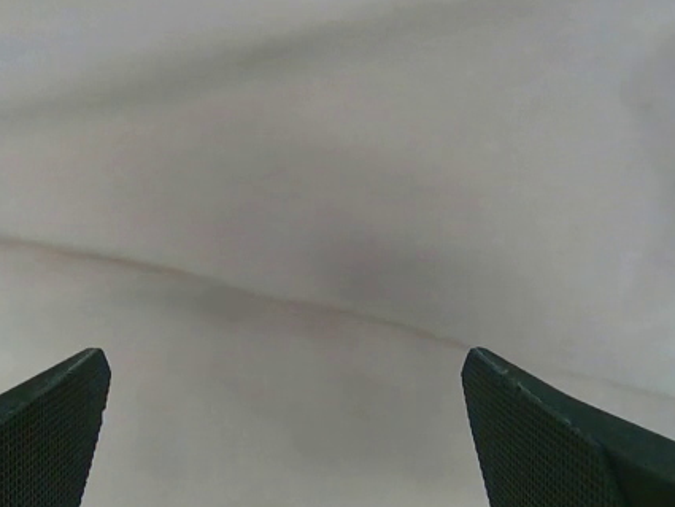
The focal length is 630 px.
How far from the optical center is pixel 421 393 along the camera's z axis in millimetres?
233

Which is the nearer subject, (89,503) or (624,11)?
(624,11)

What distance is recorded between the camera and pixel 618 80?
22.0 cm

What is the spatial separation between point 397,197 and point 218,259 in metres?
0.069

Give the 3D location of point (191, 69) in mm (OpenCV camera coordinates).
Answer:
(-53, -66, 224)

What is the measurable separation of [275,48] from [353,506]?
6.81 inches

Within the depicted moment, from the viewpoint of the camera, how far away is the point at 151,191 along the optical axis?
0.229 meters

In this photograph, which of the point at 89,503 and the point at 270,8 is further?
the point at 89,503

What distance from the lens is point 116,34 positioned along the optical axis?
224 mm

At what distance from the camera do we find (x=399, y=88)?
0.223 meters

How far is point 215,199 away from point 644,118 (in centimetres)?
15.1

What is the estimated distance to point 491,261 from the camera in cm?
22.7

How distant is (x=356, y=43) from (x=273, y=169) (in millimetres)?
52

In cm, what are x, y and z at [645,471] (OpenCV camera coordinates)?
(3.8, 2.7, 7.9)

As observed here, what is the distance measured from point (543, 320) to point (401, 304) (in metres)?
0.051

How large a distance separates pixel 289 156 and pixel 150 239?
2.39 inches

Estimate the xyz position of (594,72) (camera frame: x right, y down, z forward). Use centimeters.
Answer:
(8.7, -6.1, 22.0)

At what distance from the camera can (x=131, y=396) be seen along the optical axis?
23.7 cm

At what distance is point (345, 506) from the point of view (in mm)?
238

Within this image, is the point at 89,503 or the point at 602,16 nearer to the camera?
the point at 602,16

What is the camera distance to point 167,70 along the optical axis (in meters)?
0.224
